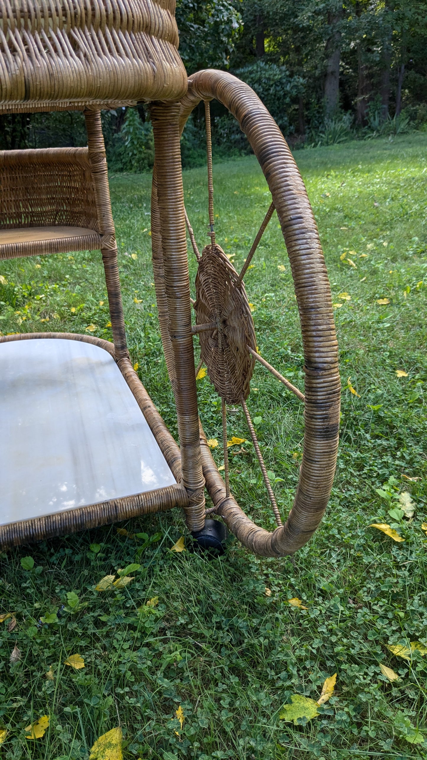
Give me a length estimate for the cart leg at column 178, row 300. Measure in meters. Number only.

0.515

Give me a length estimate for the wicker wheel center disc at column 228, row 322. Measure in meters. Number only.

0.210

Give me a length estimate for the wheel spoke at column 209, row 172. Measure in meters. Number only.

0.196

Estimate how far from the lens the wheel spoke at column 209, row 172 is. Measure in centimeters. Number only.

99.4

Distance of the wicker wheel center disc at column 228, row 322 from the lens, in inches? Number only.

37.4

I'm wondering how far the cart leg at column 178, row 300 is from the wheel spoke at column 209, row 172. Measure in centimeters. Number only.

21.1

